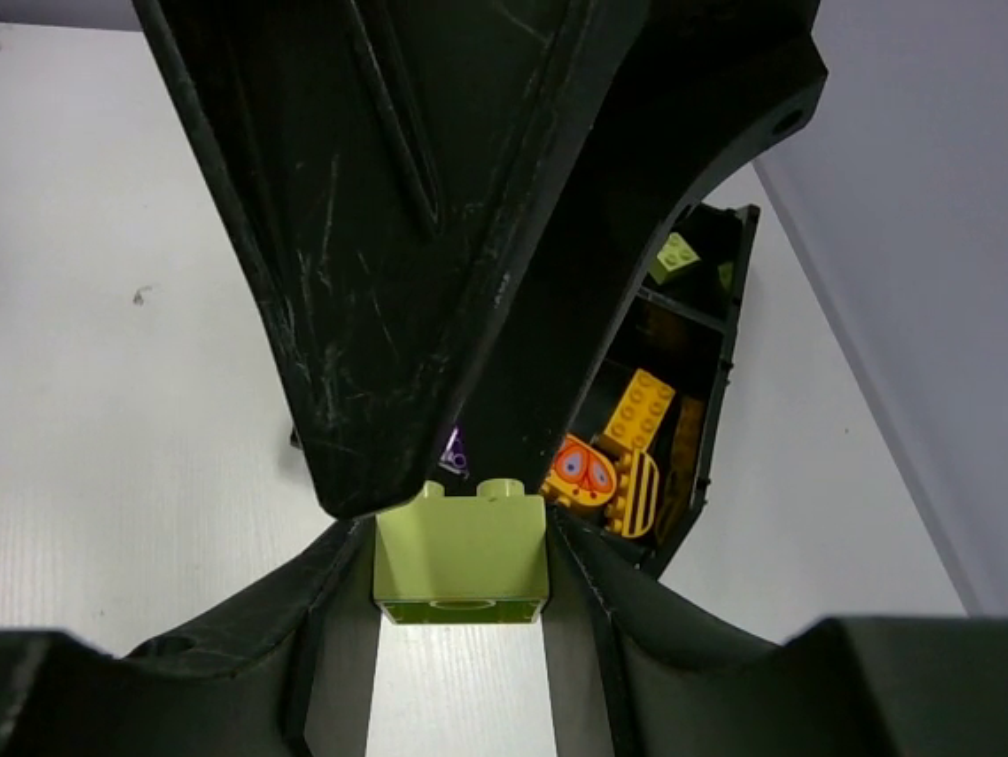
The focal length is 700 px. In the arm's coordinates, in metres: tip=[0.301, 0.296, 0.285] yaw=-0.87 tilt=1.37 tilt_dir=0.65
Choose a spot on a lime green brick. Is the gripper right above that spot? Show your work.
Lime green brick: at (459, 559)
Spot straight below the gripper: (460, 516)
Gap right in the image ≈ -0.004 m
Gap up in the image ≈ -0.014 m
Image right, in the arm's axes = (cos(yaw), sin(yaw)) = (cos(-0.87), sin(-0.87)) = (0.645, -0.764)
Image up, in the arm's axes = (-sin(yaw), cos(yaw)) = (0.764, 0.645)
Move = gap right * image right + gap up * image up = -0.004 * (0.645, -0.764) + (-0.014) * (0.764, 0.645) = (-0.013, -0.006) m
Target = tip + move = (0.301, 0.296) + (-0.013, -0.006) = (0.288, 0.290) m
Distance to move = sqrt((-0.013)^2 + (-0.006)^2) = 0.014 m
Lined up (within 0.02 m)? 0.014 < 0.02, so yes
